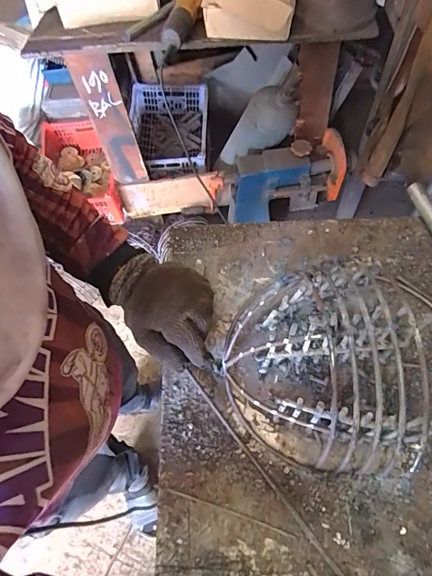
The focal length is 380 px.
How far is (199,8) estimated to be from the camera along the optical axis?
94.3 cm

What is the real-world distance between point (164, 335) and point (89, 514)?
104.4cm

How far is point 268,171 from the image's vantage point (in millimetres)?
1232

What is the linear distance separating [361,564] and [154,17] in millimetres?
1216

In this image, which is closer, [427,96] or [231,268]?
[231,268]

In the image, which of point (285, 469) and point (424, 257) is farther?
point (424, 257)

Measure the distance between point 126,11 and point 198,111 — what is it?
2.272 ft

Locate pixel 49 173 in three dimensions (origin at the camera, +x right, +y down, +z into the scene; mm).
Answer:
(-178, -122, 415)

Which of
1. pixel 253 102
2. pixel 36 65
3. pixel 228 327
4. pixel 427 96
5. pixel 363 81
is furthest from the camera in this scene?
pixel 36 65

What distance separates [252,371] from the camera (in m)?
0.45

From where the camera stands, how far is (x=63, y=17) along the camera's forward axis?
100.7 centimetres

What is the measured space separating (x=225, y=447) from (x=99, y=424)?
5.26 inches

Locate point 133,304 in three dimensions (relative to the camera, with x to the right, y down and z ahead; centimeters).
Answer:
(-9.3, 1.9, 43.7)

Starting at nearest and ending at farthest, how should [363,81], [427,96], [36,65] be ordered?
[427,96]
[363,81]
[36,65]

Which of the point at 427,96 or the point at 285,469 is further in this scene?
the point at 427,96

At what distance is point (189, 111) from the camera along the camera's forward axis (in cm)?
167.6

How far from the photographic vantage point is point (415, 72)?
0.81 metres

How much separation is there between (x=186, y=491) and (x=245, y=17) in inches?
38.87

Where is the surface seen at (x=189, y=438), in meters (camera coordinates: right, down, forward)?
(-0.028, 0.163, 0.418)

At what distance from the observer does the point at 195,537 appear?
38.1cm

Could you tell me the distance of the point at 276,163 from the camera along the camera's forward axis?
121.7 centimetres

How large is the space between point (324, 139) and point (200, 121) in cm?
62.8

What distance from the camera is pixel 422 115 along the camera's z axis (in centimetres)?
92.5
